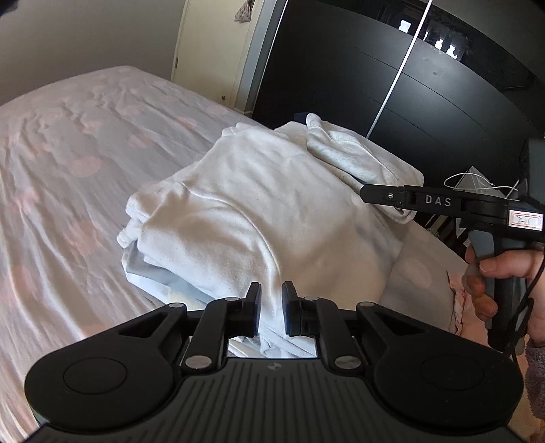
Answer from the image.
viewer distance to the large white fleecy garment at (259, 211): 24.3 centimeters.
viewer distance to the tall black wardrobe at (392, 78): 112.1 centimeters.
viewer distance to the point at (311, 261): 22.4 centimeters.
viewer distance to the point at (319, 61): 129.9 centimeters.
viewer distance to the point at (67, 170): 37.1 centimeters.
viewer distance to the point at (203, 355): 6.1 centimeters.
